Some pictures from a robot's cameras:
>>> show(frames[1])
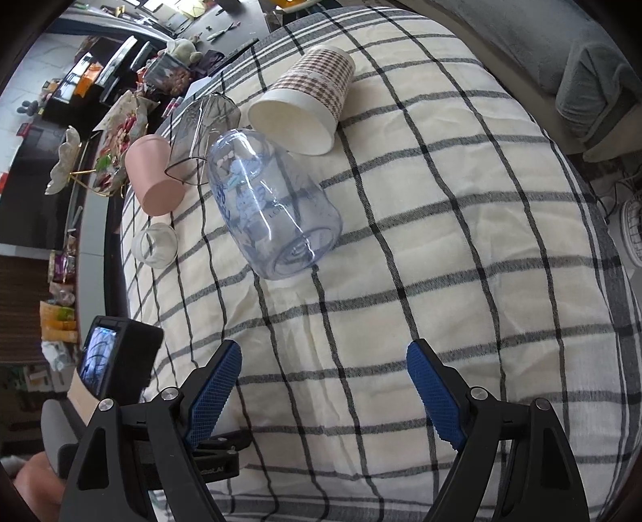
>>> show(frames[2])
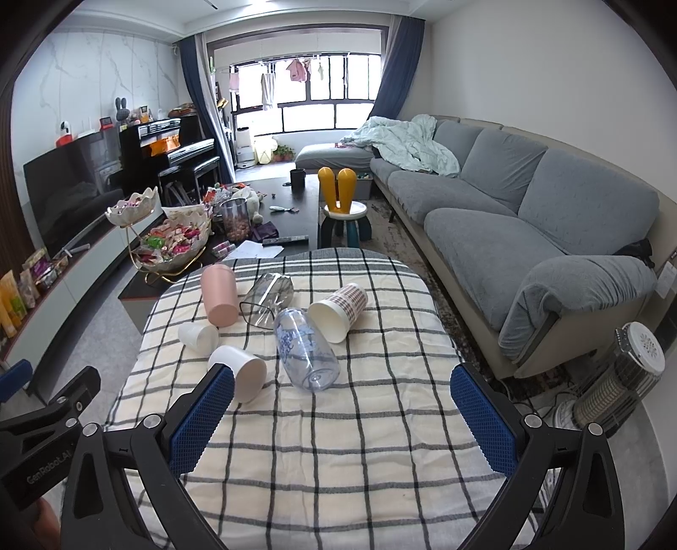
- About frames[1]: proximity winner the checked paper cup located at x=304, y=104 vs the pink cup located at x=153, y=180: The checked paper cup.
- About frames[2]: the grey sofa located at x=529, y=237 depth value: 92.8 cm.
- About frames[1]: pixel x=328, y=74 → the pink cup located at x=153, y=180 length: 21.8 cm.
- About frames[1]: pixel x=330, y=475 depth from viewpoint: 16.3 cm.
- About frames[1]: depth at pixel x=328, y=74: 15.4 cm.
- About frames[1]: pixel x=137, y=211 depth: 33.6 cm.
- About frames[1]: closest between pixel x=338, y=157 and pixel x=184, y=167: Pixel x=338, y=157.
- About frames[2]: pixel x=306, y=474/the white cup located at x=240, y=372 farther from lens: The white cup located at x=240, y=372.
